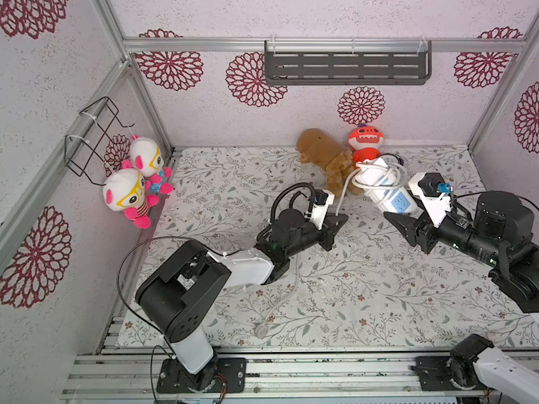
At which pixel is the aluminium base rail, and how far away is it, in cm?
(385, 377), 76.7 cm
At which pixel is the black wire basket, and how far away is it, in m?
(100, 118), 0.820 m
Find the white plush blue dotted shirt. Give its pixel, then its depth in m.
(147, 159), 0.960 m
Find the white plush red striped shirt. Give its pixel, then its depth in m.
(125, 190), 0.860 m
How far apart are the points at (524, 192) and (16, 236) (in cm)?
127.4
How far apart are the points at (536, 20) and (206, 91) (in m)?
1.01
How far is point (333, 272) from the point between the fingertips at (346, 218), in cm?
18.4
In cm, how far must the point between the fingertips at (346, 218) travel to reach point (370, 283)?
21.3
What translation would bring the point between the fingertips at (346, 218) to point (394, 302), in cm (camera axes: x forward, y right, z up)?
2.5, 13.5, -23.2
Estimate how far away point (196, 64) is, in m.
1.01
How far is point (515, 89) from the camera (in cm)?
104.2
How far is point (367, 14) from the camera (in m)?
0.90
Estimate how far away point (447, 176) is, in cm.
115.4
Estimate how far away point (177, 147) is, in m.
1.27
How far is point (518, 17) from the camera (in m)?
0.91
